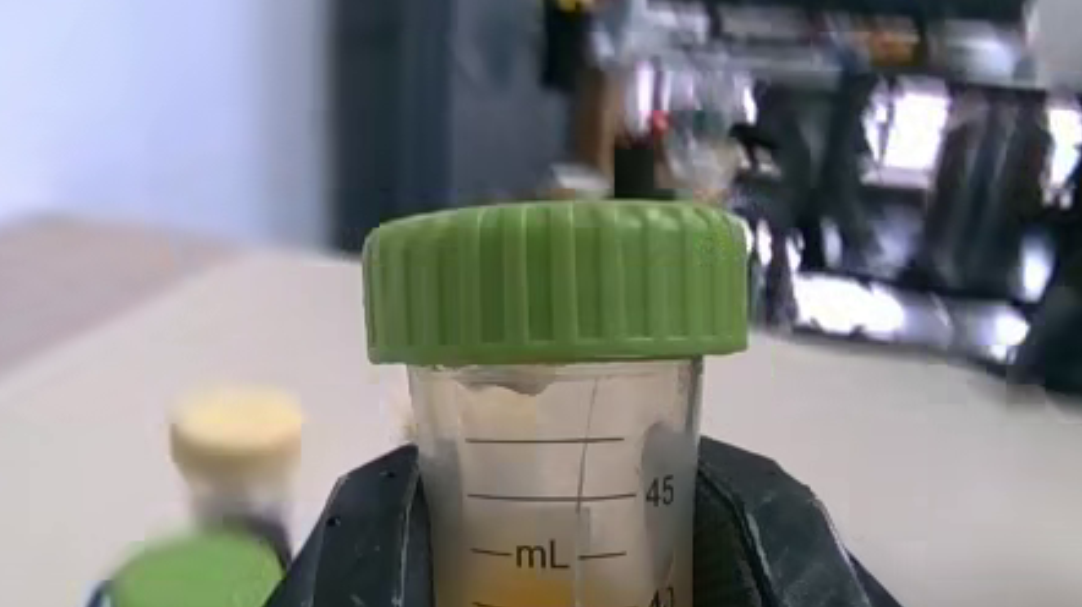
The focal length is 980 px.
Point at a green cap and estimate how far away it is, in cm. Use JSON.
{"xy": [552, 280], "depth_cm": 7.4}
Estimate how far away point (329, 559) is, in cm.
7.7
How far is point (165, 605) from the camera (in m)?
0.18
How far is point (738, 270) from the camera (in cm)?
8.1
